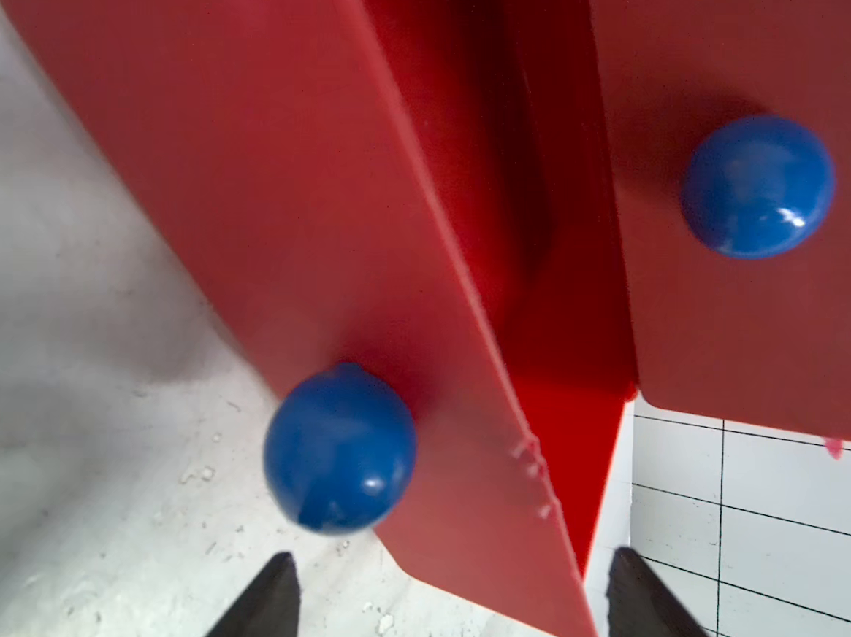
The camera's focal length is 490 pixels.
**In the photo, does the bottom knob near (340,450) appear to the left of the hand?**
yes

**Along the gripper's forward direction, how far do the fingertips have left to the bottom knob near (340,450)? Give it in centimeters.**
around 0.6 centimeters

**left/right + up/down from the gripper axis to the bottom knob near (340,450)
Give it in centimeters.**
left 1.7 centimeters, up 2.3 centimeters

